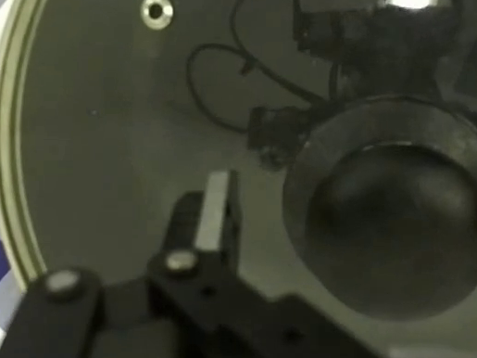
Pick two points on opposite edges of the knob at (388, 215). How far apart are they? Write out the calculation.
True size ≈ 5.6 cm
Edge pixels: (357, 310), (426, 102)
Size in pixels = √((426 - 357)² + (310 - 102)²) = 219 px
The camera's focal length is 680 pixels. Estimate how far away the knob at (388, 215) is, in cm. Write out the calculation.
Depth = focal length · true size / size in pixels = 680 · 5.6 / 219 = 17.4 cm
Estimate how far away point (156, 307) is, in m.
0.114
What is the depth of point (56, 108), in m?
0.216
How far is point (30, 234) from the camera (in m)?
0.222
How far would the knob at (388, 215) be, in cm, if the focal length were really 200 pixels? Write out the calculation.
Depth = focal length · true size / size in pixels = 200 · 5.6 / 219 = 5.1 cm
